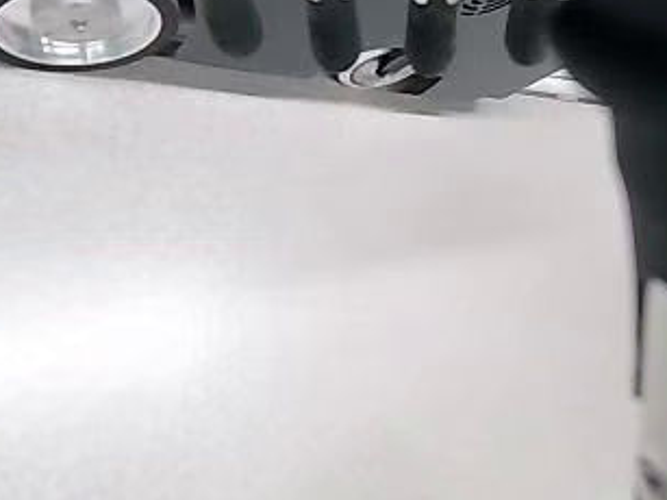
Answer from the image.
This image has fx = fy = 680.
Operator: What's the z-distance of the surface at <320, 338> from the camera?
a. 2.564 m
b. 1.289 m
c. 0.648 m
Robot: c.
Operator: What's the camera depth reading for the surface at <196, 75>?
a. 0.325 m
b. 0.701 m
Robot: b.
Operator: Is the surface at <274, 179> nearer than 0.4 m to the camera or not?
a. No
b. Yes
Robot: a.
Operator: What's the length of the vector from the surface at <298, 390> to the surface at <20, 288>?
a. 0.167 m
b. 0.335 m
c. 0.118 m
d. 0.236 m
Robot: d.
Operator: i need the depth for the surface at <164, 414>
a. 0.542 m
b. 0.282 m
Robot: a.
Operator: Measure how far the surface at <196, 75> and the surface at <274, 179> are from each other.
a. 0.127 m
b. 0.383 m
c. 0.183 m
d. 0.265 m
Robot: a.
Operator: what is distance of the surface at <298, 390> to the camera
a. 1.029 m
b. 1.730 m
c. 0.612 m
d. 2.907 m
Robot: c.
